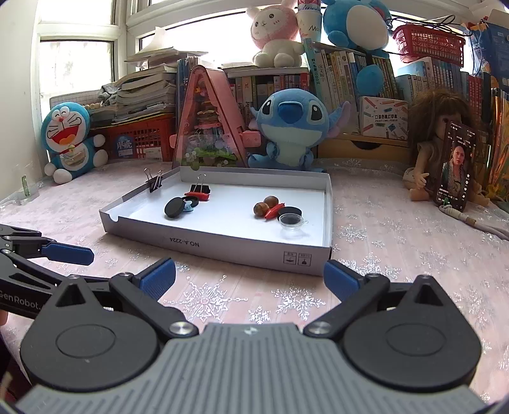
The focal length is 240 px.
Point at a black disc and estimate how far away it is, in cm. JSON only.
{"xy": [175, 206], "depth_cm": 33.3}
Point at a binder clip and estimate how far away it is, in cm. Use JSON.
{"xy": [200, 191], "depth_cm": 39.8}
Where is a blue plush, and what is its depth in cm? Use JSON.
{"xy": [294, 119], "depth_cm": 41.9}
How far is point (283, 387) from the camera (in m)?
0.04
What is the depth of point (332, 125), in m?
0.47
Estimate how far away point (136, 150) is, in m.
0.65
